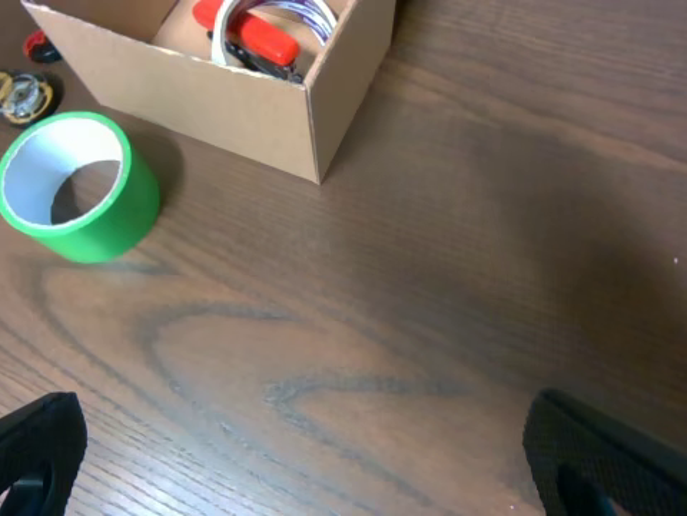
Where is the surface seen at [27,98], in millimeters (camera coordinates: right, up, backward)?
(-247, 125, -339)

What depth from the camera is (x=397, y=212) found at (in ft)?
1.030

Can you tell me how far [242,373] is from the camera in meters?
0.278

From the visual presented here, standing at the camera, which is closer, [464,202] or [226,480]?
[226,480]

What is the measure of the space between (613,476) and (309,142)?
0.231m

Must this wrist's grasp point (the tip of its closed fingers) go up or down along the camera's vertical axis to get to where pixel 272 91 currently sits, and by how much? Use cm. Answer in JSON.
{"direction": "up", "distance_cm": 12.1}

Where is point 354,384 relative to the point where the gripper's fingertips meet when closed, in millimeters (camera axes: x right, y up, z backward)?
(15, -40, -182)

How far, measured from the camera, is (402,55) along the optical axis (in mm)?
360

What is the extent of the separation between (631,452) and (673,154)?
329mm

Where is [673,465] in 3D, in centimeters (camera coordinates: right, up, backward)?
(4.4, -2.8, -6.6)

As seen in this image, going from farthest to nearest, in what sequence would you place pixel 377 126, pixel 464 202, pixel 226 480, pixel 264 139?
pixel 377 126 → pixel 464 202 → pixel 264 139 → pixel 226 480

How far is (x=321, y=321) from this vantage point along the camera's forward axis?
0.948ft

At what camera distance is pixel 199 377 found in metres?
0.277

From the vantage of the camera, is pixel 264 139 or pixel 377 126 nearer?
pixel 264 139

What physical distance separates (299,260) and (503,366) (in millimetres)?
138

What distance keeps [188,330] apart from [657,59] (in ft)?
1.259

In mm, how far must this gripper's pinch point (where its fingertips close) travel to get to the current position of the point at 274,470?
189

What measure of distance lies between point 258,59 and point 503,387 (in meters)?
0.269

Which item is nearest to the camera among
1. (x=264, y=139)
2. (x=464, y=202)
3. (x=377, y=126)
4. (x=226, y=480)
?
(x=226, y=480)

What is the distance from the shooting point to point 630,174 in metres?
0.323

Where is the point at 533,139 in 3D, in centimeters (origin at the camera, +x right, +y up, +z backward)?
(13.0, 8.2, -33.3)

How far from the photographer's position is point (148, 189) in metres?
0.298

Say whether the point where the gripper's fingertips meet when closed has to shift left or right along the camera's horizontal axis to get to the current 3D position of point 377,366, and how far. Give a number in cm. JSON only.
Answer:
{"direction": "right", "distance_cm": 2.8}

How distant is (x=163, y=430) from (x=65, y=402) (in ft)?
0.663

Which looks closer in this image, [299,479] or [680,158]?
[299,479]

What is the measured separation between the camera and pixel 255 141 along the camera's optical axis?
0.299m

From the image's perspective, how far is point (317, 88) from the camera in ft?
0.783
